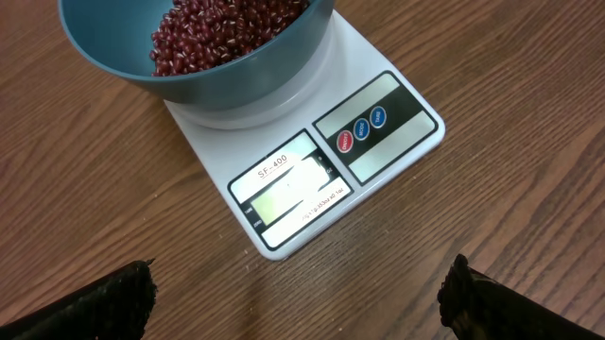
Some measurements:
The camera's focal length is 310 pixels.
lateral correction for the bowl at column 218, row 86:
left
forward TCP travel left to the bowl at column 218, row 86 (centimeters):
8.7
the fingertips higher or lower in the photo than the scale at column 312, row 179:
lower
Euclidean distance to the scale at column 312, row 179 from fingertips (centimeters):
11.4
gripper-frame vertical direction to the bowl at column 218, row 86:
up
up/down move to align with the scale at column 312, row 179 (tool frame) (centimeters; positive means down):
2.4
